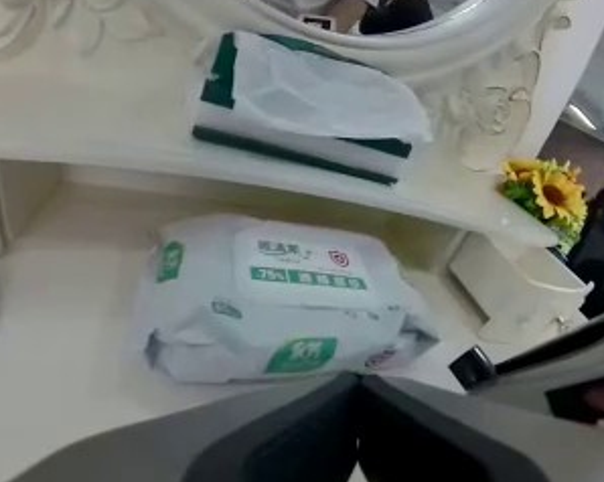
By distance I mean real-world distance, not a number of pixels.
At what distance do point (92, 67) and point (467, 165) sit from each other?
0.420 metres

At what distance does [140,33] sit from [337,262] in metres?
0.237

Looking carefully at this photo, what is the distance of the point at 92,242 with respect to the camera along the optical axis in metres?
0.214

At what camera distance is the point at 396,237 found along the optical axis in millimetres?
371

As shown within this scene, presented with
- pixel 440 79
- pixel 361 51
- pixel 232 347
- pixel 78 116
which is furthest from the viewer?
pixel 440 79

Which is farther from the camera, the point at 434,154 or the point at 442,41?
the point at 434,154

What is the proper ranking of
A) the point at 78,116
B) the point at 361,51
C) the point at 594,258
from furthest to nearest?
1. the point at 594,258
2. the point at 361,51
3. the point at 78,116

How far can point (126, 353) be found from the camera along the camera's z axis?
160mm

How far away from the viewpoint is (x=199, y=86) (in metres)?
0.176

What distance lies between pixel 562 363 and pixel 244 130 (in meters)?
0.214

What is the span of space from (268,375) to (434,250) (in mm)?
245

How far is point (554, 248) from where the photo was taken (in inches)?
13.18

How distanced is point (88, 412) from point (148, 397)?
0.031 metres

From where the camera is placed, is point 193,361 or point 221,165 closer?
point 193,361

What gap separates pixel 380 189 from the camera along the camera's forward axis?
0.228 meters

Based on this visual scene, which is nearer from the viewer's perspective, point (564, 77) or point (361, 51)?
point (361, 51)

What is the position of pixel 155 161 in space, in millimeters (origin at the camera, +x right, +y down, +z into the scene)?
(-84, -44, 167)

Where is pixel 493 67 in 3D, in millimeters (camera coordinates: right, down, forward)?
(216, -203, 281)

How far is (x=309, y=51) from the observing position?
20.6cm

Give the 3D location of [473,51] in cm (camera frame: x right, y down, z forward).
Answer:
(17.4, -20.1, 25.7)

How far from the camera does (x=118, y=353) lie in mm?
158

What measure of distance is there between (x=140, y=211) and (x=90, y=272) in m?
0.081

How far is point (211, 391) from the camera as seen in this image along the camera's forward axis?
0.518 feet
